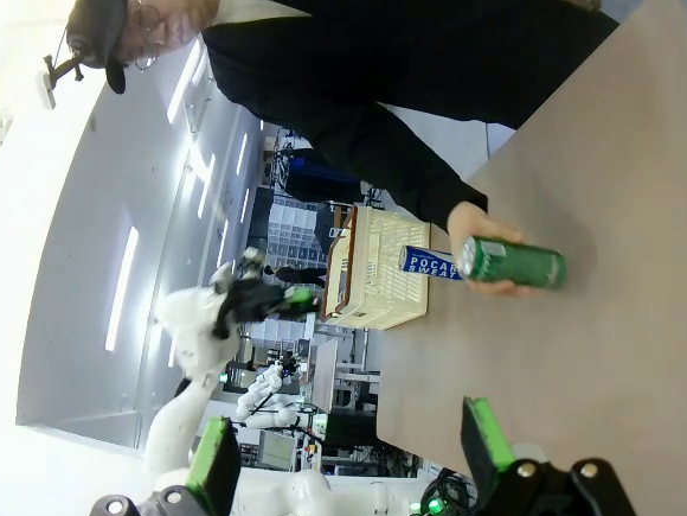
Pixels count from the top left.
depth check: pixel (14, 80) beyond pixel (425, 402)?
Yes.
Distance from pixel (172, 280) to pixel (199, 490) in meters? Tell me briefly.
Somewhere around 4.47 metres.
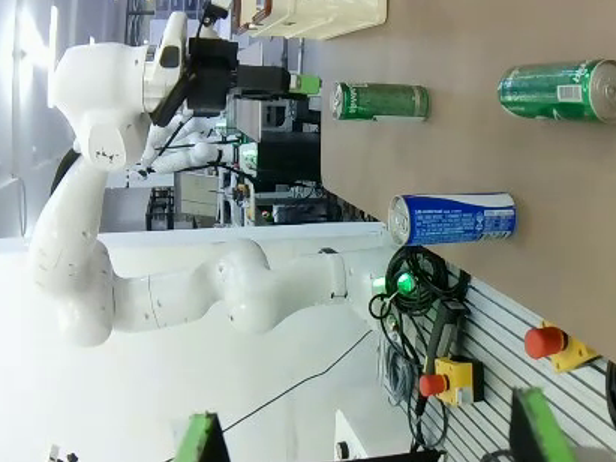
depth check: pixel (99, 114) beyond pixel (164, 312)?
No.
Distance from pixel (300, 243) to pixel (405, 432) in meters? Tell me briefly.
Somewhere around 0.94 metres.
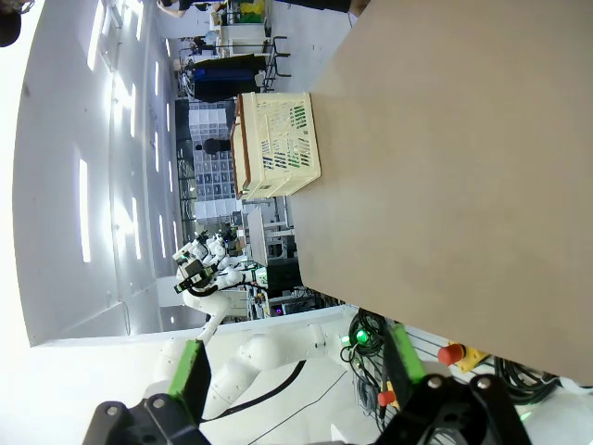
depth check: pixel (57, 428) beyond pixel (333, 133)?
Yes.
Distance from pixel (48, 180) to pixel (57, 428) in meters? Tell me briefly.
Somewhere around 1.87 metres.
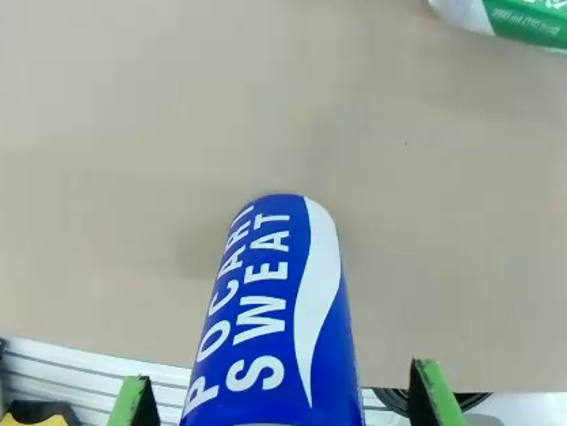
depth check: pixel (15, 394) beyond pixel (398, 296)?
Yes.
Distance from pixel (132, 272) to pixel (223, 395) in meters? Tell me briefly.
Somewhere around 0.14 metres.
